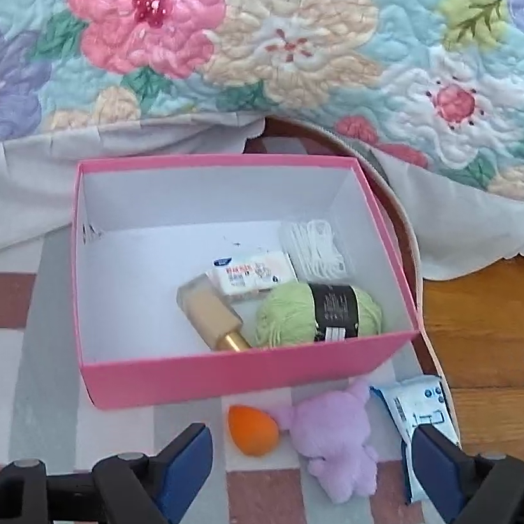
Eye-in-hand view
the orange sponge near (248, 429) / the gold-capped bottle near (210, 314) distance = 115 millimetres.
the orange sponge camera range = 407 millimetres.
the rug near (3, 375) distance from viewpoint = 388 millimetres.
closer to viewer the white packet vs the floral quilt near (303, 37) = The floral quilt.
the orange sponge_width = 45 millimetres.
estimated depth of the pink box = 391 millimetres.
